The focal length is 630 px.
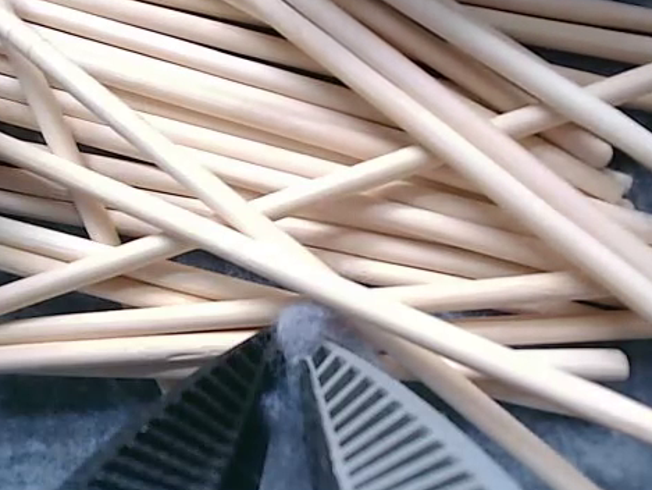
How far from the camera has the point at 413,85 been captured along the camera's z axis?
12.0cm

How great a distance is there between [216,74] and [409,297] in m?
0.066

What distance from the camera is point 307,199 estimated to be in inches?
4.90

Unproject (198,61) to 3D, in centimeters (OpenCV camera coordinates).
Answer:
(-2.9, -4.1, 14.1)

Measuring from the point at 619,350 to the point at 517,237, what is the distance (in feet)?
0.106

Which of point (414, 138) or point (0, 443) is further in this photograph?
point (0, 443)

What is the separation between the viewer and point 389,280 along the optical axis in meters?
0.132

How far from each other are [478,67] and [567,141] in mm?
23

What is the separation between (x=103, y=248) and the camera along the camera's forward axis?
133 millimetres

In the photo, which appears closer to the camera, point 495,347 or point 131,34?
point 495,347

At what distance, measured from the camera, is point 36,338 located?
0.131 m

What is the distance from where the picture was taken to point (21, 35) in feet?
0.424

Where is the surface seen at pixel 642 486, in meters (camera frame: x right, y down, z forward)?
(0.063, 0.048, 0.127)

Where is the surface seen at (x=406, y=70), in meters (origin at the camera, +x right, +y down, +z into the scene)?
(0.015, -0.033, 0.121)

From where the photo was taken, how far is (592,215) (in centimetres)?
11.1

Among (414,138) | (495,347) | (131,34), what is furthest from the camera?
(131,34)

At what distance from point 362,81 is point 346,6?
0.86 inches

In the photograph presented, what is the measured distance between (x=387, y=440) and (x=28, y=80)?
0.108 meters

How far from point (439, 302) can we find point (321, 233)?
3.0 centimetres

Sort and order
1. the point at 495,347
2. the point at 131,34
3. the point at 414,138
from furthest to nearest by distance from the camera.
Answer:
the point at 131,34 → the point at 414,138 → the point at 495,347

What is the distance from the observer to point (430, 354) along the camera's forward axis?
0.116m

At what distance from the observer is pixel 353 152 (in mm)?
132
